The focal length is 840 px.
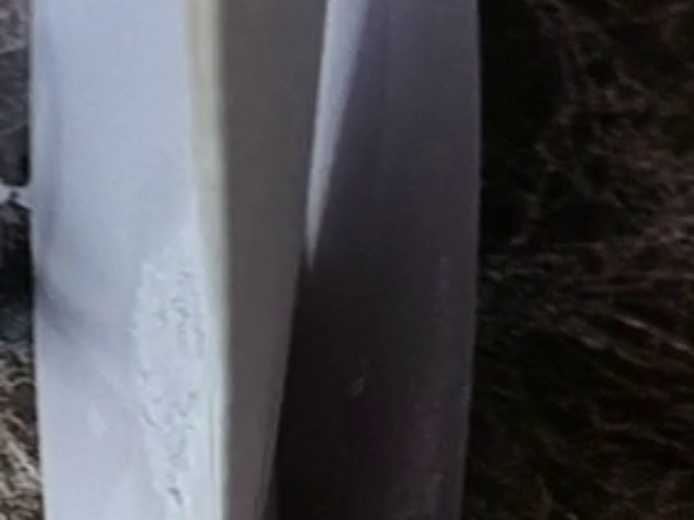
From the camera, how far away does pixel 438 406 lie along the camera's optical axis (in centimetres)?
12.6

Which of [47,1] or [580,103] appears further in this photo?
[47,1]

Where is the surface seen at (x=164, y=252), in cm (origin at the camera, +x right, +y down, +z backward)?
(-3.7, -0.1, -16.7)

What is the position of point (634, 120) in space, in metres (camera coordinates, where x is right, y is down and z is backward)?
(0.036, -0.016, -0.099)

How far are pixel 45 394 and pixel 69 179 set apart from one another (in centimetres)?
6.6

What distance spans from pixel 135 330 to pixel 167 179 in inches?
1.47

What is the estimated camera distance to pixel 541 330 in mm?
114

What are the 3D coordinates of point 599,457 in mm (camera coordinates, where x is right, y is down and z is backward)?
(35, 27, -111)

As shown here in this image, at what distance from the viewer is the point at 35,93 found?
0.194 m

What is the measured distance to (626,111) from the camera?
10.0cm

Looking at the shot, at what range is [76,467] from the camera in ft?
0.694

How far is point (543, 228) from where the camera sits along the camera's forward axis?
0.364 ft

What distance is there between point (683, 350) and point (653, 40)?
0.125ft

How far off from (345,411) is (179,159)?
59mm

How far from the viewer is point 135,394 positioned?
18.4cm

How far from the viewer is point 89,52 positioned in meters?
0.175

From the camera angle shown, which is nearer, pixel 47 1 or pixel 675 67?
pixel 675 67

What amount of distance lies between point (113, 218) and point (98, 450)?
2.47 inches

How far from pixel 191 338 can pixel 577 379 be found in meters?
0.082

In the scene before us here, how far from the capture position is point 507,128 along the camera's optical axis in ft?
0.366
